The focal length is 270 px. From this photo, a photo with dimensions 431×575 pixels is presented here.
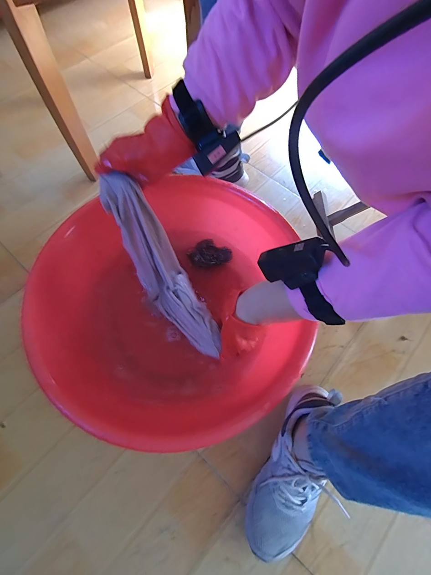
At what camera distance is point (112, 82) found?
89.5 cm

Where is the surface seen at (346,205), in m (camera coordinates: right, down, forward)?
(0.341, -0.214, 0.698)

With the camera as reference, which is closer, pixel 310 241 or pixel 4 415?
pixel 310 241

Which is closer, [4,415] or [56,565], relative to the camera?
[56,565]

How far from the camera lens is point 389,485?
0.245 meters

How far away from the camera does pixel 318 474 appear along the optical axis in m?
0.370

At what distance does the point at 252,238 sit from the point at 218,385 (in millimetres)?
289

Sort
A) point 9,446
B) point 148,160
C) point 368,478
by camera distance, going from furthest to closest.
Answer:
point 9,446
point 148,160
point 368,478

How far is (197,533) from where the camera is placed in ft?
1.392

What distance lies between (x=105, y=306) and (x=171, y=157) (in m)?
0.311

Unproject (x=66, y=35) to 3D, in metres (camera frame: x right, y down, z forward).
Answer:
(-0.564, -0.952, 1.011)

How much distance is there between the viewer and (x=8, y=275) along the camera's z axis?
601mm

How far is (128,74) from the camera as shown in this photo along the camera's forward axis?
913 mm

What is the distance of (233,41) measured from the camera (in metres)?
0.284

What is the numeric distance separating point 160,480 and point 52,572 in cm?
19.3

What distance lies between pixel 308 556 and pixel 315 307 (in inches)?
16.74

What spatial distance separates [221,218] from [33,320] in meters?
0.384

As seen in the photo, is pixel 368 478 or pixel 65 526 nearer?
pixel 368 478

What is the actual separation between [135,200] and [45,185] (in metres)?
0.448

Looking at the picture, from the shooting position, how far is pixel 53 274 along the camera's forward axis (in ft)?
1.541

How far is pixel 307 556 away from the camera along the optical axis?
16.61 inches

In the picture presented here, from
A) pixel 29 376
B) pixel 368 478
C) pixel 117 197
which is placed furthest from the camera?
pixel 29 376

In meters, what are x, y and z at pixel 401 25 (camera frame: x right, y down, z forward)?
(0.050, -0.070, 0.072)
